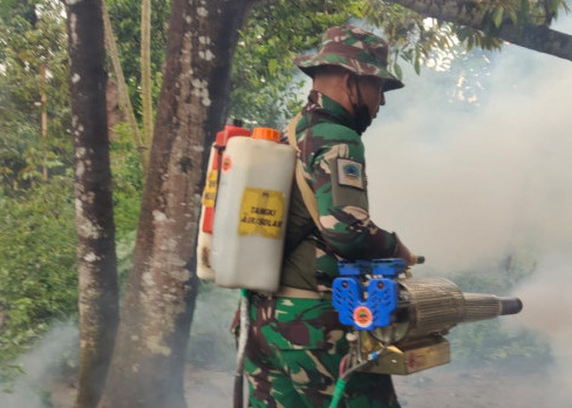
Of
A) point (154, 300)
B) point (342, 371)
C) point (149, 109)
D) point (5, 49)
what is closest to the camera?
point (342, 371)

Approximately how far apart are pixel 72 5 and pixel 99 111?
0.68 m

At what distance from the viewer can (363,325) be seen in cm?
252

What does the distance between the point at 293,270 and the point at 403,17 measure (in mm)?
3714

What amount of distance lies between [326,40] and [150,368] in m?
2.52

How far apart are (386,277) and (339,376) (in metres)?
0.45

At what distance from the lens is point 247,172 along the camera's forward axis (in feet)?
8.91

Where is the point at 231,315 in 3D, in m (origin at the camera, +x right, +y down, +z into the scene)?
(-0.54, 1.10, 7.15)

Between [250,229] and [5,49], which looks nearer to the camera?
[250,229]

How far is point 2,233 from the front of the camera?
7009mm

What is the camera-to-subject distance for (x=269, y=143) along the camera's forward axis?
276 cm

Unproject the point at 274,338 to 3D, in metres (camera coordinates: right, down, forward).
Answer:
(-0.04, 0.52, 2.83)

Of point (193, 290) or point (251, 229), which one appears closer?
point (251, 229)

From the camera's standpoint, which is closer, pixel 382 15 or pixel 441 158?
pixel 382 15

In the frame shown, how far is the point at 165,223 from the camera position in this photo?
4.49 m

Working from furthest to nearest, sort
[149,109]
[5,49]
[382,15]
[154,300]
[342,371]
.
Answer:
[5,49] > [149,109] > [382,15] > [154,300] > [342,371]

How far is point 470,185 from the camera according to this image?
1060 cm

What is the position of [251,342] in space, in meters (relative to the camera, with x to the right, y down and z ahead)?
(-0.14, 0.58, 3.00)

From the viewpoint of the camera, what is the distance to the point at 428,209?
34.7 feet

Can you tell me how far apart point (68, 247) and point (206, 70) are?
3.13m

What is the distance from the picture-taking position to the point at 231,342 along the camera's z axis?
6.94 m

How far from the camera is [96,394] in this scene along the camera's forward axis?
4730 millimetres

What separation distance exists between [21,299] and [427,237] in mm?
5942
